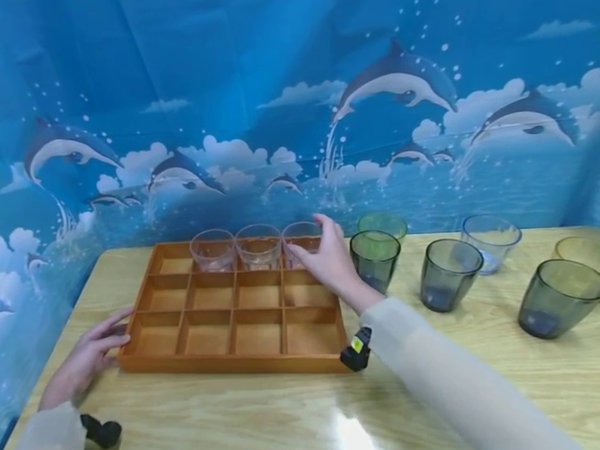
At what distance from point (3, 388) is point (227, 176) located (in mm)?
494

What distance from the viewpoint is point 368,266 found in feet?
2.108

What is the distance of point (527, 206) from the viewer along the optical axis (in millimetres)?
803

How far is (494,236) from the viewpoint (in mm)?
740

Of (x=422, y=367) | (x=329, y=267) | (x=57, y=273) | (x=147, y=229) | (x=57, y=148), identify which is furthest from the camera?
(x=147, y=229)

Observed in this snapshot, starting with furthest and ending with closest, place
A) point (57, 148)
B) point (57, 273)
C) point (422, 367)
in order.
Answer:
point (57, 273)
point (57, 148)
point (422, 367)

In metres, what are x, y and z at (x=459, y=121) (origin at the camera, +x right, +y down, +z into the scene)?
(0.260, -0.192, 0.688)

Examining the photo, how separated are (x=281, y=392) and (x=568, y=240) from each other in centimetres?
52.6

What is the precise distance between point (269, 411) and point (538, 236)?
0.620 metres

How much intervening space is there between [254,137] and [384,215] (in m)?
0.292

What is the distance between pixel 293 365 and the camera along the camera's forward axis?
23.19 inches

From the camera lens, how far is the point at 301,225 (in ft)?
2.515

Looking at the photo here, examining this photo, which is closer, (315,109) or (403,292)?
(315,109)

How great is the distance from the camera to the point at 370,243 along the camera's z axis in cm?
70.1

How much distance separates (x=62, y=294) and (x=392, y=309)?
584mm

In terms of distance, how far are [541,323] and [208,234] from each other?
54.1 cm

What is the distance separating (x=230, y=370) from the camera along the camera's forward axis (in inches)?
23.18

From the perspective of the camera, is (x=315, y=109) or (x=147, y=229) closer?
(x=315, y=109)

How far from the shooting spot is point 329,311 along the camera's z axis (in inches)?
25.29

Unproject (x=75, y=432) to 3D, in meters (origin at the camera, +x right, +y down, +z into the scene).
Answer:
(-0.272, 0.280, 0.441)

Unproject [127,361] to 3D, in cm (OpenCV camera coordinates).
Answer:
(-26.3, 23.3, 56.6)

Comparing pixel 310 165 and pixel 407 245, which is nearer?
pixel 310 165

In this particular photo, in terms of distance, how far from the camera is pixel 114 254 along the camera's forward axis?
77.8 centimetres
